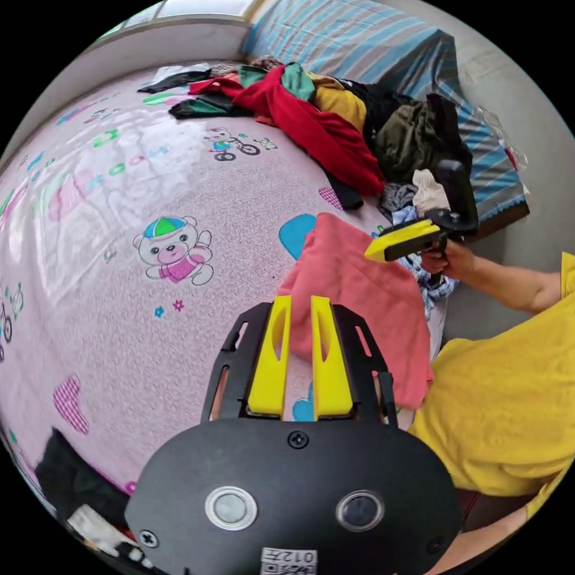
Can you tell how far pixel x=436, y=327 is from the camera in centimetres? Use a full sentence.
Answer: From where the picture was taken, pixel x=436, y=327 is about 51 centimetres away.
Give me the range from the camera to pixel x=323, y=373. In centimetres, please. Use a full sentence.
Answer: By my estimate, pixel x=323, y=373 is 7 centimetres from the camera.
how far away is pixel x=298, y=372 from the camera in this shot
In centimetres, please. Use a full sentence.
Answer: The depth of pixel x=298, y=372 is 28 centimetres.
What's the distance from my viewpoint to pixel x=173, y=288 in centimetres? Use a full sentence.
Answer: Pixel x=173, y=288 is at a depth of 24 centimetres.
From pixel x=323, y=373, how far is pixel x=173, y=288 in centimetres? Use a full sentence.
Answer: In the real scene, pixel x=323, y=373 and pixel x=173, y=288 are separated by 25 centimetres, point to point.
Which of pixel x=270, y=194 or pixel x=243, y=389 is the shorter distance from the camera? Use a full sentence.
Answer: In the comparison between pixel x=270, y=194 and pixel x=243, y=389, the closer to the camera is pixel x=243, y=389.
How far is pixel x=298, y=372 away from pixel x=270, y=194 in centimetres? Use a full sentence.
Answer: The distance separating pixel x=298, y=372 and pixel x=270, y=194 is roughly 36 centimetres.
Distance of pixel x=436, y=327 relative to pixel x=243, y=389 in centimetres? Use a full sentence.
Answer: The 3D distance between pixel x=243, y=389 and pixel x=436, y=327 comes to 71 centimetres.
